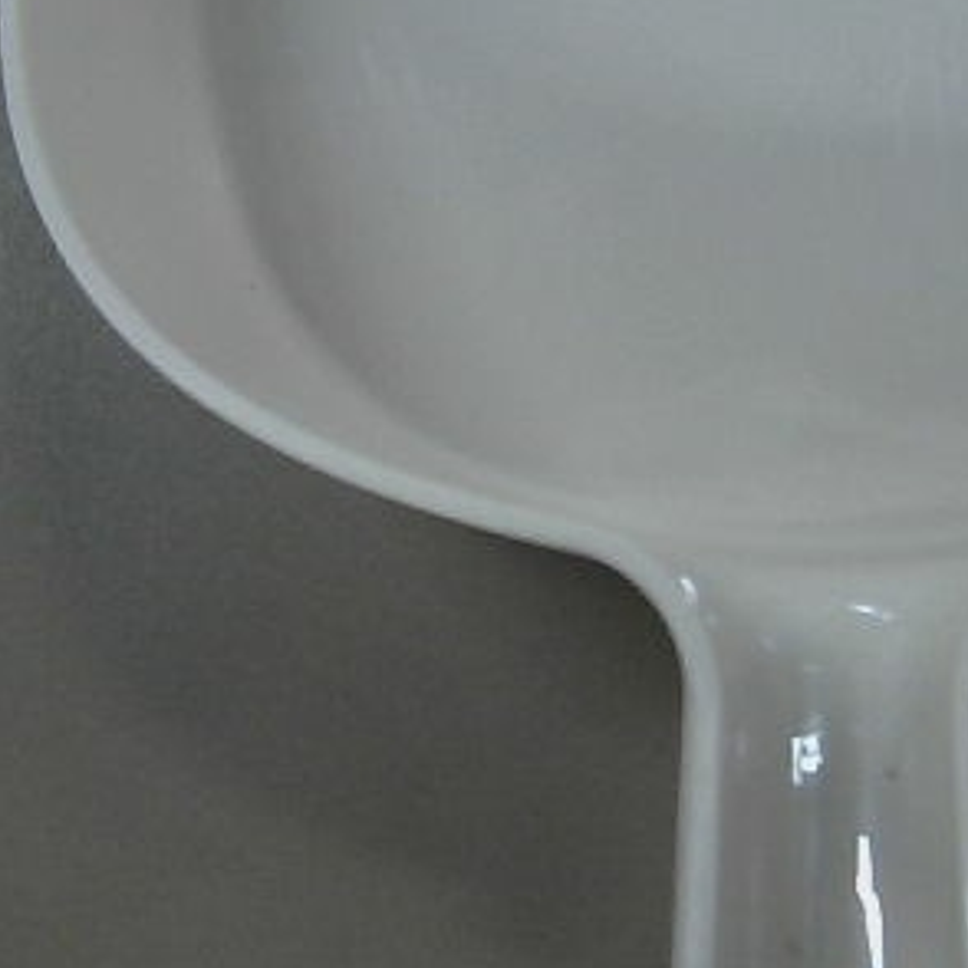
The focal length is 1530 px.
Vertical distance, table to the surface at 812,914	5.7 centimeters
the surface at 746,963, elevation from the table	5.8 centimeters
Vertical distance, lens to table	22.4 centimeters
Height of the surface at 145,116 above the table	1.8 centimeters
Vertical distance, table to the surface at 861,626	5.3 centimeters
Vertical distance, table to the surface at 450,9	0.0 centimeters
